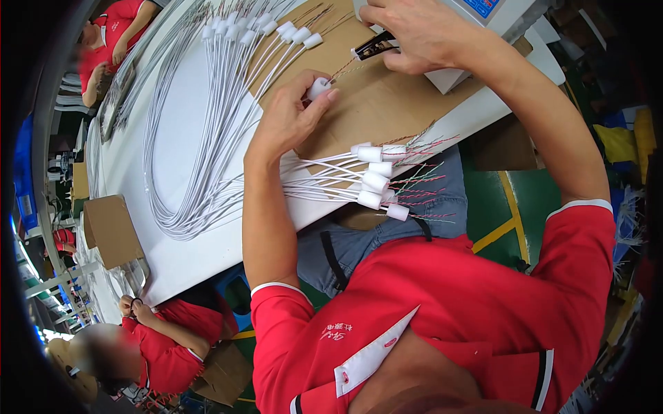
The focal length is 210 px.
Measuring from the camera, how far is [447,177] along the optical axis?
445 mm

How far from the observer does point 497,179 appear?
3.016ft

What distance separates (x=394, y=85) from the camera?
0.993ft

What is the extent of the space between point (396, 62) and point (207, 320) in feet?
3.481

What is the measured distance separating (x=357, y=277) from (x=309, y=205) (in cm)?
18.8

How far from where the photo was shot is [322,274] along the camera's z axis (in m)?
0.512

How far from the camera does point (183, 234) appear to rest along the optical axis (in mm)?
409

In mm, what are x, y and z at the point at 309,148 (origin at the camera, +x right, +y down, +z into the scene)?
(-48, -91, 345)

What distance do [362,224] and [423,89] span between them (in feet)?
1.387

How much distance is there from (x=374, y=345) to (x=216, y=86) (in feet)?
1.643

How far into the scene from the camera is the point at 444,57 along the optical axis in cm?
15.5

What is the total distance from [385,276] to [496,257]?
1.089m

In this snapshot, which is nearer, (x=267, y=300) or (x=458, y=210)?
(x=267, y=300)

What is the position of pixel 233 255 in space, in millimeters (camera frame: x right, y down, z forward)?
(-223, 114, 403)

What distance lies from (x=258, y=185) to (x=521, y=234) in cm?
140.7

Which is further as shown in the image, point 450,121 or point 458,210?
point 458,210

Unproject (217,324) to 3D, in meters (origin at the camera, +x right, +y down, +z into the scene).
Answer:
(-0.558, 0.564, 0.742)

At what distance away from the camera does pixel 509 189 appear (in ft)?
3.039

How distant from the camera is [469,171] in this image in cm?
94.7

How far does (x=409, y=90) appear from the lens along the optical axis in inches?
11.76
